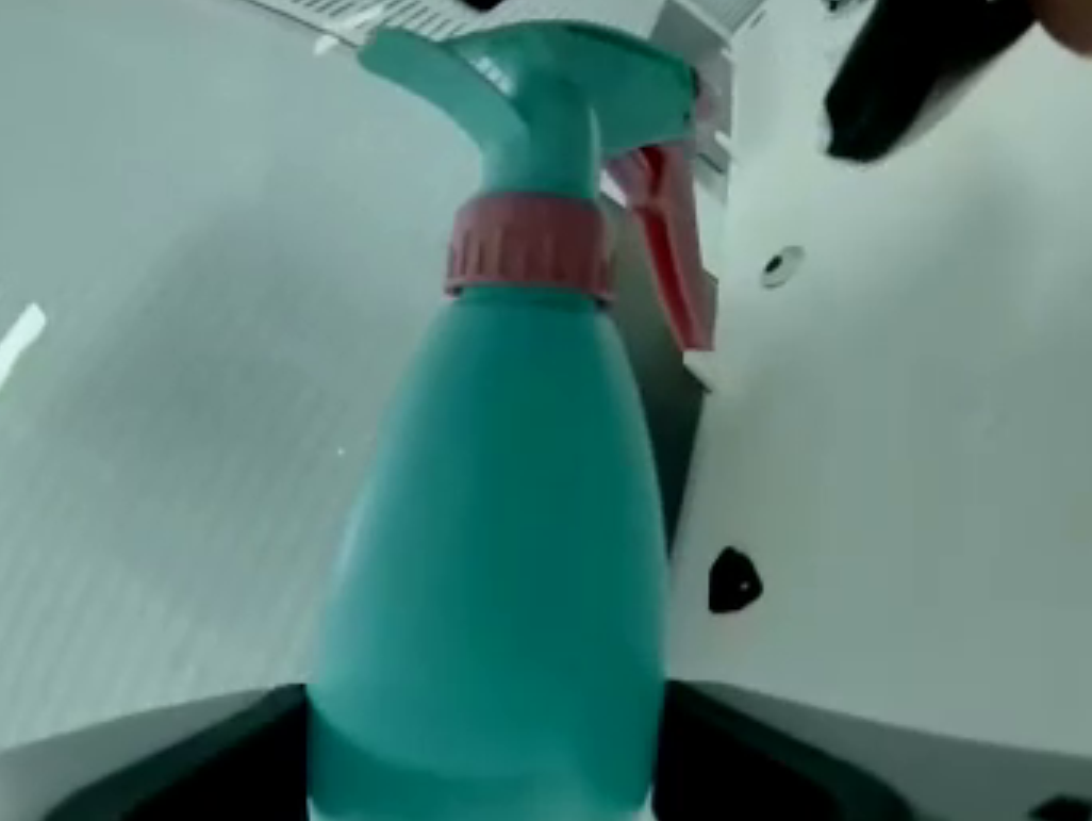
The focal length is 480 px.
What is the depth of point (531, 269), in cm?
7.3
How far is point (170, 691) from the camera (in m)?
0.320
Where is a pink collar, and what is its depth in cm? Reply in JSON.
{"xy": [531, 244], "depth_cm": 7.2}
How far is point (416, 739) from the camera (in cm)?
6.5
